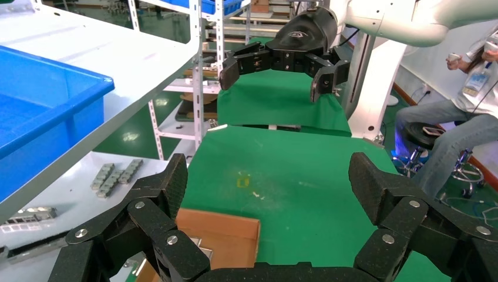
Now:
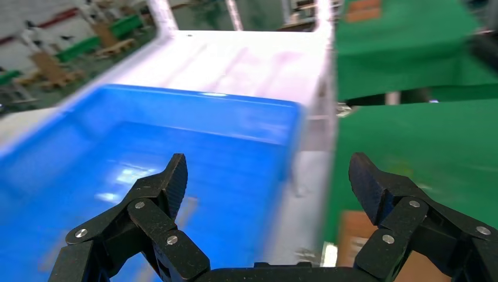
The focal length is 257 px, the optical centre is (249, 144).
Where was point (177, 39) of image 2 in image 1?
[39, 12]
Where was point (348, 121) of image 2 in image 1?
[214, 135]
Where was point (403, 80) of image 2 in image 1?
[277, 116]
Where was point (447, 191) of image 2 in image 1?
[272, 197]
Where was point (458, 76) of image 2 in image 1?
[317, 119]
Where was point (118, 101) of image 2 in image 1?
out of view
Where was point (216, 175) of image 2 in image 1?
out of view
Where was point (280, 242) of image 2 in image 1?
hidden
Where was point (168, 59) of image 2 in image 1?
[17, 26]
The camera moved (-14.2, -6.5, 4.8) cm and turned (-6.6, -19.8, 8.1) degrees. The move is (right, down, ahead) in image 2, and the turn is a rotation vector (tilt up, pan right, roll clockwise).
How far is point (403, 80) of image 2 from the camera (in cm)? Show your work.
In image 1: (277, 116)
Lens distortion: small
With the camera's turn undone = (277, 116) rotated by (6.6, 19.8, -8.1) degrees = (369, 70)
Shift in x = 369 - 403 = -34 px
Pixels from centre = 369 - 249 = 120 px
Depth = (focal length * move right - pixels from centre * move ahead) / shift = (257 * (-14.2) - 120 * 4.8) / (-34) = (-3649.4 - 576) / (-34) = -4225.4 / (-34) = 124.3 cm
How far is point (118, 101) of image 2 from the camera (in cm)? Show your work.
In image 1: out of view, so can't triangulate
Depth: about 43.5 cm
